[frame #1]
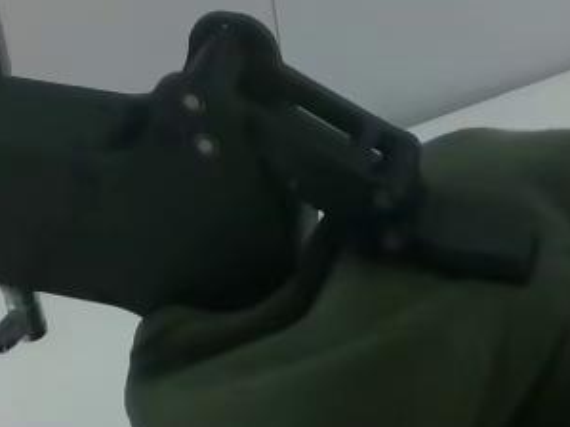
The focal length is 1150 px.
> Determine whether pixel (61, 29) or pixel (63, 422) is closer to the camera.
Pixel (63, 422)
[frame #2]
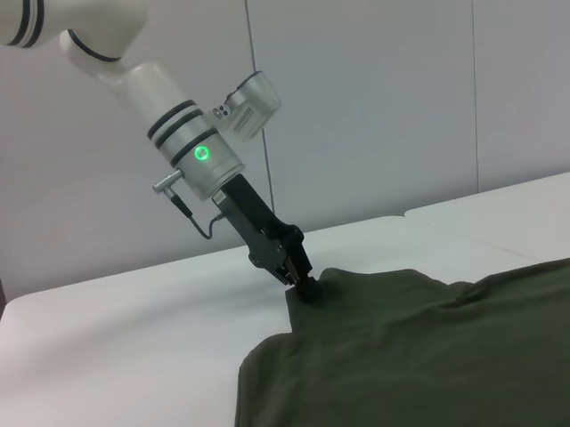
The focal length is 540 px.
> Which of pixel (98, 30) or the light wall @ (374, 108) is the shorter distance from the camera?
Pixel (98, 30)
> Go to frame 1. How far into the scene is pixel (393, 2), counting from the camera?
Roughly 1.044 m
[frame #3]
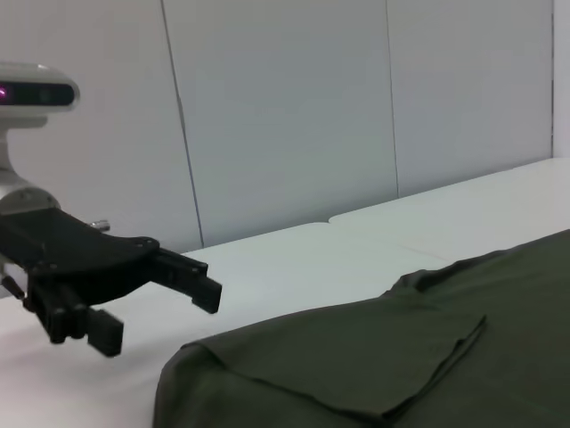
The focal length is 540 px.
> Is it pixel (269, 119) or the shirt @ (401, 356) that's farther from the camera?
Pixel (269, 119)
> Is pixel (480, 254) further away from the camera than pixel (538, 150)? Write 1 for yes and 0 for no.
0
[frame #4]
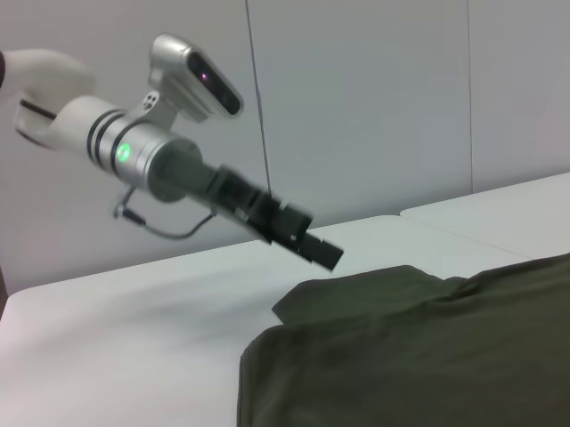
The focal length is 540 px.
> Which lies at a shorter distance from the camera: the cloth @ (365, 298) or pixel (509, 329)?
Pixel (509, 329)
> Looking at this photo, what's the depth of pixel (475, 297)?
Roughly 0.538 m
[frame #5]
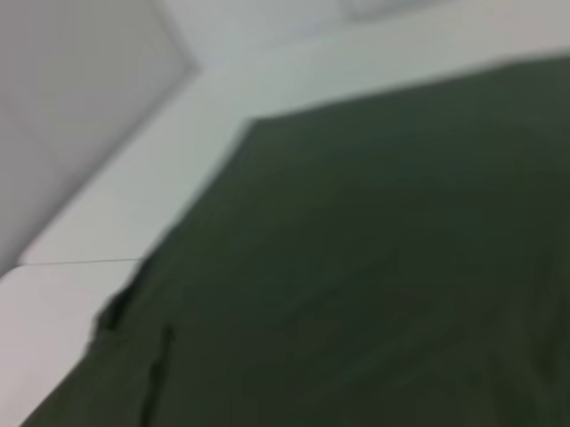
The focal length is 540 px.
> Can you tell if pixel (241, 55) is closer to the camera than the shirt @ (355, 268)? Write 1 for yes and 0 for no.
0
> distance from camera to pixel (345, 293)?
Roughly 0.461 m
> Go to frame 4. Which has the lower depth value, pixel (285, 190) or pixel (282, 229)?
Pixel (282, 229)
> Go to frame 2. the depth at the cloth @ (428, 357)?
Roughly 0.443 m
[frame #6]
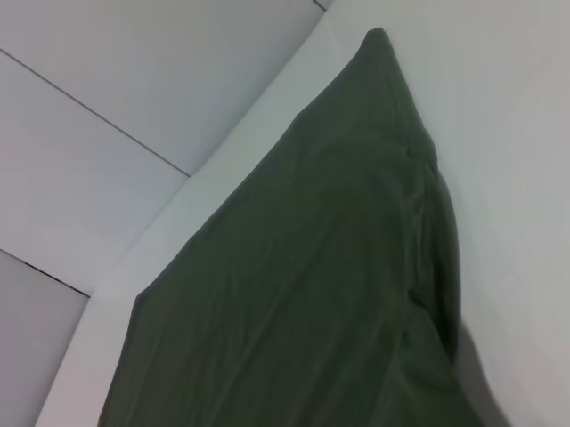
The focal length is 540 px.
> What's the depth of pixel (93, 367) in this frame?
Roughly 0.859 m
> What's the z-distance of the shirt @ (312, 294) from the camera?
Roughly 0.400 m
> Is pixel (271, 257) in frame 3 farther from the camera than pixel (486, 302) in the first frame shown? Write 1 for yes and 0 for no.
1
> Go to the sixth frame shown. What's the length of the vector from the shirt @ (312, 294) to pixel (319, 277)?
Roughly 0.014 m
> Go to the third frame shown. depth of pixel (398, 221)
Roughly 0.871 m
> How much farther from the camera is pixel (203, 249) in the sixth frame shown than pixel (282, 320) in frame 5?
0.233 m
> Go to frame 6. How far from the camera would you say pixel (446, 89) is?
Roughly 0.415 m
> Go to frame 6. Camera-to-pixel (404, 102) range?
Roughly 0.456 m
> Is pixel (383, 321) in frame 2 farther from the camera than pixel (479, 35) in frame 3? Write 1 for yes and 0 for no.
0
